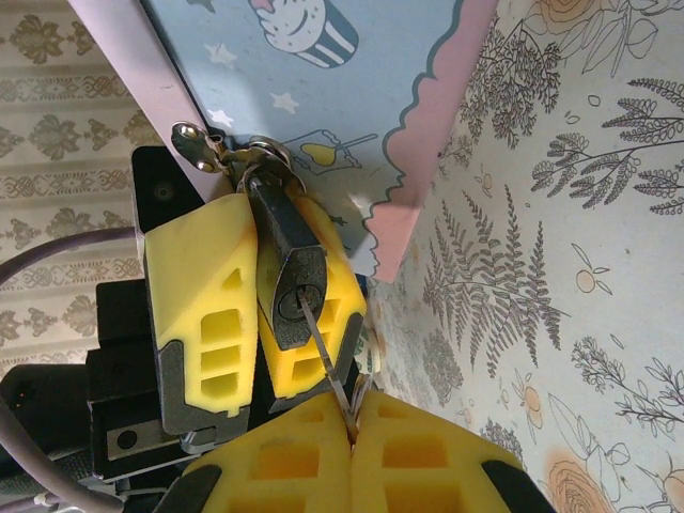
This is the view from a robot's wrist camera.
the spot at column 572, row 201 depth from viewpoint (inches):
5.6
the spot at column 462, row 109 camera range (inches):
8.5
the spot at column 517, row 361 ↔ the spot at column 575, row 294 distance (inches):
2.2
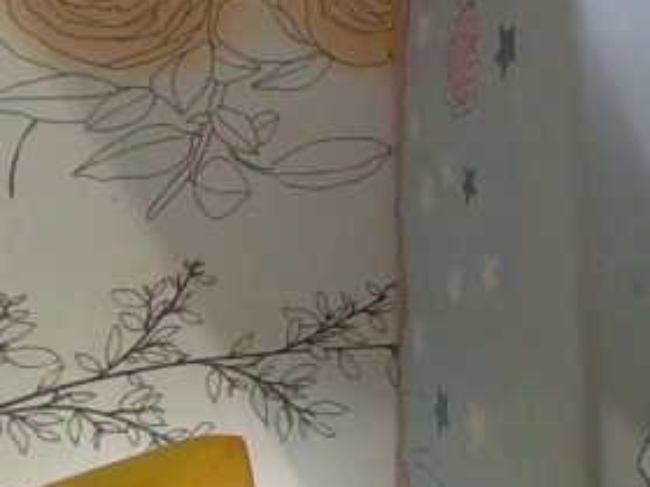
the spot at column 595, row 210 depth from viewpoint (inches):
3.5
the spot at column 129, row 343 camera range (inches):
5.9
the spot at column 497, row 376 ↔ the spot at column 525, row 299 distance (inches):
0.5
